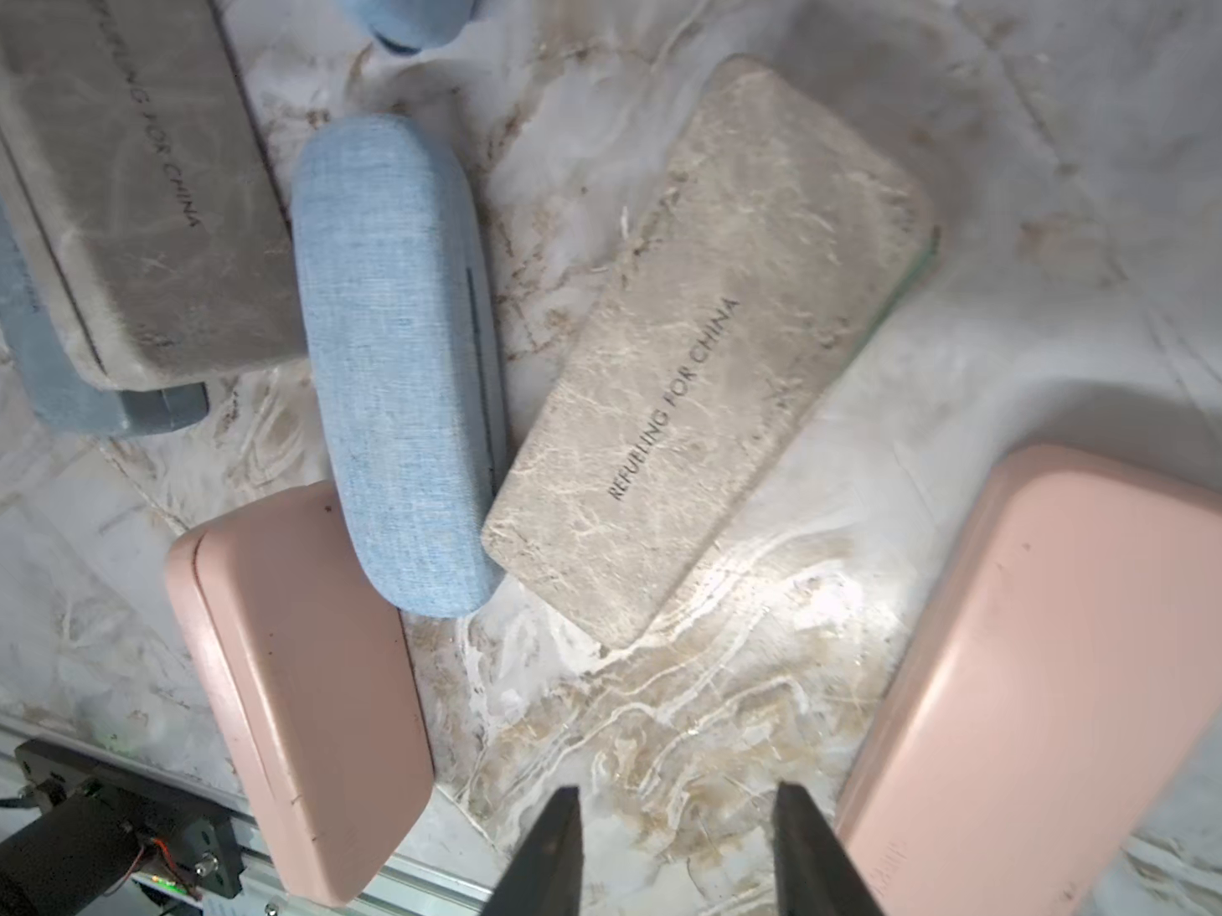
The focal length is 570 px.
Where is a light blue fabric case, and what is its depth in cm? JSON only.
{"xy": [383, 208], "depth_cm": 16.9}
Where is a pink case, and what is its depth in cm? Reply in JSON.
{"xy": [1114, 598], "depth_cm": 14.7}
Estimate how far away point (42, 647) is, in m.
0.374
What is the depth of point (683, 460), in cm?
16.6
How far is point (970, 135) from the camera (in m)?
0.151
